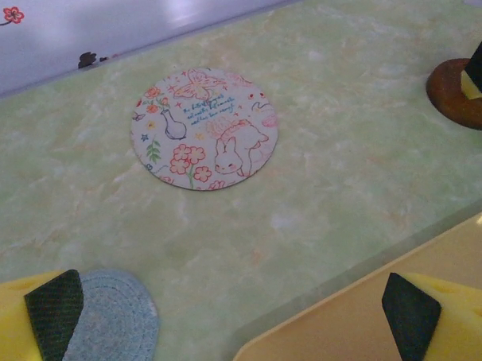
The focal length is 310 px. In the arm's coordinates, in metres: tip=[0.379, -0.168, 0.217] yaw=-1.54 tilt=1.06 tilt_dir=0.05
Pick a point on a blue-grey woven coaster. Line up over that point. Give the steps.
Blue-grey woven coaster: at (117, 329)
Where the gripper would land: (239, 327)
Offset right in the image ≈ -0.104 m
Offset up in the image ≈ -0.004 m
Image right, in the arm's axes = (cos(yaw), sin(yaw)) = (cos(-1.54), sin(-1.54)) = (0.031, -1.000)
Image up, in the arm's axes = (-sin(yaw), cos(yaw)) = (1.000, 0.031)
Move = offset right · image right + offset up · image up = -0.104 · (0.031, -1.000) + (-0.004) · (1.000, 0.031) = (-0.007, 0.104) m
New position = tip + move = (0.379, -0.168) + (-0.007, 0.104) = (0.372, -0.064) m
Distance to move = √((-0.007)² + 0.104²) = 0.104 m
Already lined up (within 0.02 m)? 0.104 ≥ 0.02, so no
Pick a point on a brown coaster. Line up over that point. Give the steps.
Brown coaster: at (445, 95)
Where the gripper would land: (239, 327)
Offset right in the image ≈ 0.248 m
Offset up in the image ≈ 0.249 m
Image right, in the arm's axes = (cos(yaw), sin(yaw)) = (cos(-1.54), sin(-1.54)) = (0.031, -1.000)
Image up, in the arm's axes = (-sin(yaw), cos(yaw)) = (1.000, 0.031)
Move = offset right · image right + offset up · image up = 0.248 · (0.031, -1.000) + 0.249 · (1.000, 0.031) = (0.257, -0.240) m
New position = tip + move = (0.379, -0.168) + (0.257, -0.240) = (0.636, -0.408) m
Distance to move = √(0.257² + (-0.240)²) = 0.352 m
Already lined up (within 0.02 m)? 0.352 ≥ 0.02, so no
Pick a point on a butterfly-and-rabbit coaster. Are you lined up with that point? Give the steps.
Butterfly-and-rabbit coaster: at (205, 122)
Where the gripper would land: (239, 327)
Offset right in the image ≈ -0.039 m
Offset up in the image ≈ 0.220 m
Image right, in the arm's axes = (cos(yaw), sin(yaw)) = (cos(-1.54), sin(-1.54)) = (0.031, -1.000)
Image up, in the arm's axes = (-sin(yaw), cos(yaw)) = (1.000, 0.031)
Move = offset right · image right + offset up · image up = -0.039 · (0.031, -1.000) + 0.220 · (1.000, 0.031) = (0.219, 0.046) m
New position = tip + move = (0.379, -0.168) + (0.219, 0.046) = (0.598, -0.122) m
Distance to move = √(0.219² + 0.046²) = 0.224 m
Lined up (within 0.02 m)? 0.224 ≥ 0.02, so no
